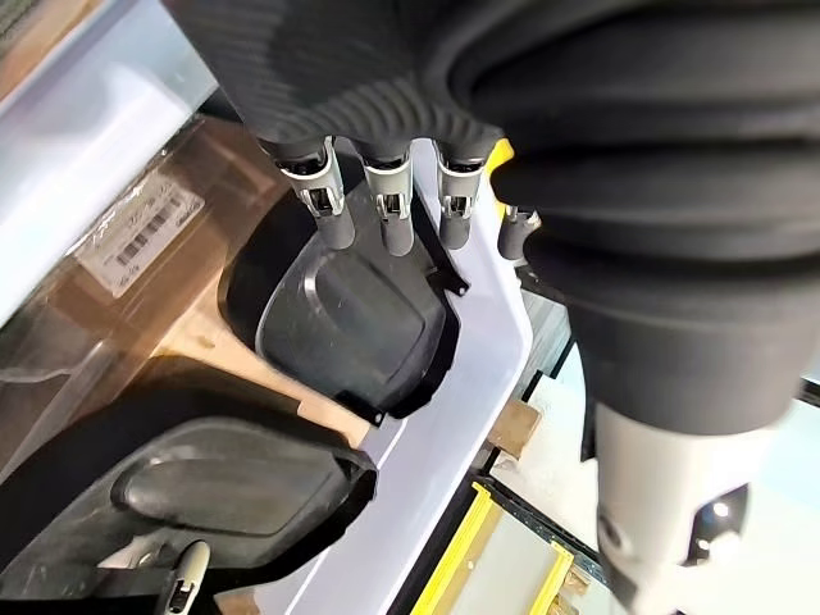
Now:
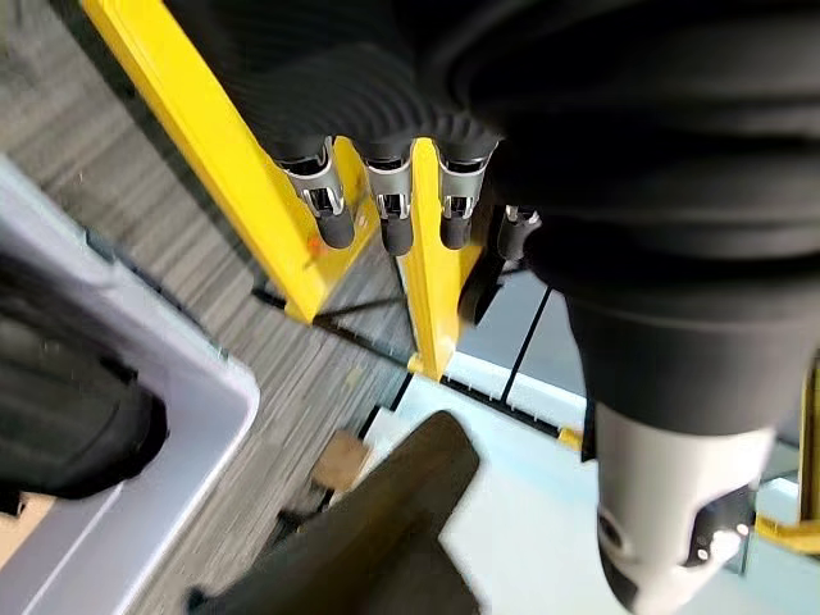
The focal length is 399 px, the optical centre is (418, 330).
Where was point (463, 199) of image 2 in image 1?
on the gripper
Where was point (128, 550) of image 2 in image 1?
[429, 472]
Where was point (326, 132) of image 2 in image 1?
on the gripper
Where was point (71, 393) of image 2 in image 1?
[399, 311]
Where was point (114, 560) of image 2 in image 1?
[417, 480]
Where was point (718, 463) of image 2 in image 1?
on the gripper
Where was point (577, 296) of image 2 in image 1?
on the gripper
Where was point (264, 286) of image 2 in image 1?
hidden
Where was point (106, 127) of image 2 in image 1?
hidden
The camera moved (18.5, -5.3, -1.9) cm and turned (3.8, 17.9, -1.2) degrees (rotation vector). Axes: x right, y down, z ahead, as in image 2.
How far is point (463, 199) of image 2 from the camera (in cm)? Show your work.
Match in image 1: it moves with the camera, so can't triangulate
Estimated depth ≈ 15.4 cm
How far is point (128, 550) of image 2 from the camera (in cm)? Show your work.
Match in image 1: (429, 472)
Lens distortion: small
Without the rotation = (429, 472) rotated by (-3.8, -17.9, 1.2) degrees = (296, 509)
Disparity in x = 296 − 128 = 168 px
Pixels from centre = 296 − 418 = -122 px
Depth = (focal length × move right − pixels from centre × move ahead) / disparity = (399 × 18.5 − (-122) × (-1.9)) / 168 = (7381.5 − 231.8) / 168 = 7149.7 / 168 = 42.6 cm
